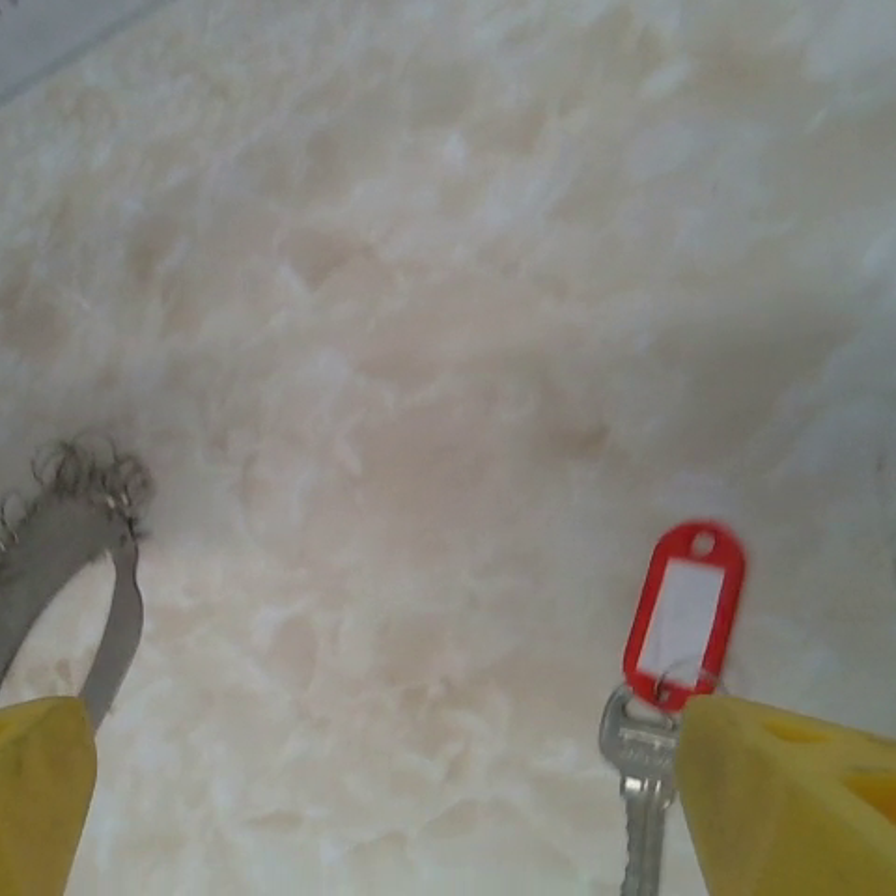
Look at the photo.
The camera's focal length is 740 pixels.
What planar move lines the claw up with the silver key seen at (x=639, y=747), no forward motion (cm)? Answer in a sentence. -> You point straight at the silver key seen at (x=639, y=747) after moving 6.3 centimeters right and 7.0 centimeters down.
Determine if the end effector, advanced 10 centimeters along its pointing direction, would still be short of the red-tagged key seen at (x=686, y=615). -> No
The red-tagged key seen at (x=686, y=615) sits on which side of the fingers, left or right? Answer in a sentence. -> From the hand's current position, the red-tagged key seen at (x=686, y=615) is to the right.
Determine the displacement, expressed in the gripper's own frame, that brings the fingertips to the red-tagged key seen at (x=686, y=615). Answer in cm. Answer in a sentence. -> Using the gripper's own axes, the move from the fingertips to the red-tagged key seen at (x=686, y=615) is 7.6 centimeters right, 4.3 centimeters down and 7.9 centimeters forward.
